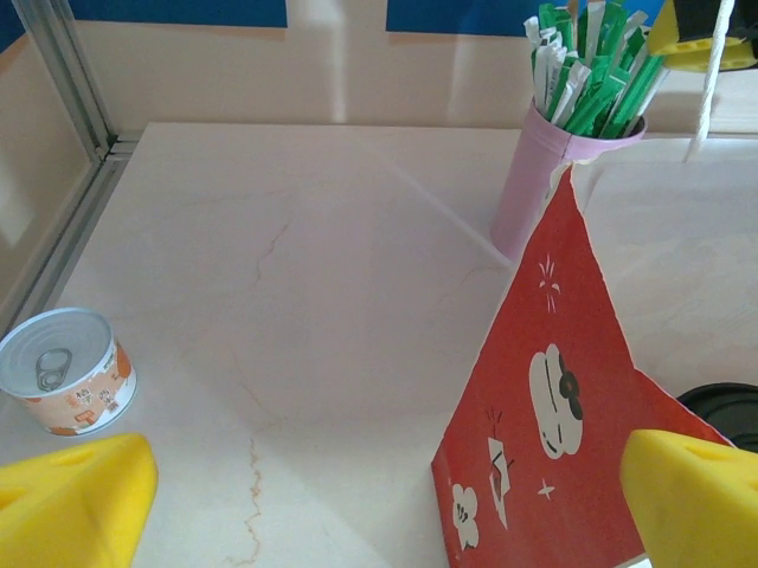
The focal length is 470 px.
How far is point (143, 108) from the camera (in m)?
0.636
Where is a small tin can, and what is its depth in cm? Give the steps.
Position in the image: (66, 369)
Edge pixels: (33, 318), (96, 430)
Size in the image = sqrt((96 - 33)^2 + (430 - 318)^2) = 129 px
Real size ≈ 9.3 cm
Depth = focal length * real size / size in the image = 470 * 9.3 / 129 = 33.9 cm
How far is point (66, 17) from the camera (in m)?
0.543
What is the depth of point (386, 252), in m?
0.498
